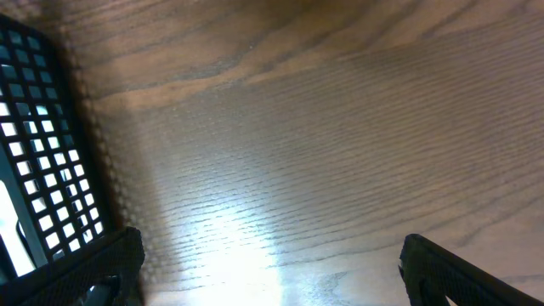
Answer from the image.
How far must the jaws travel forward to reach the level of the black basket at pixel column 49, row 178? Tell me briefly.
The black basket is 88 mm ahead.
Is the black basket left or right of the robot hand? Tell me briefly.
Left.
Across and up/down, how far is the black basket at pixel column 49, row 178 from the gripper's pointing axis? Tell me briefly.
You'd move 149 mm left and 22 mm down.
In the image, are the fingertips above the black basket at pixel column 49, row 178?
No.
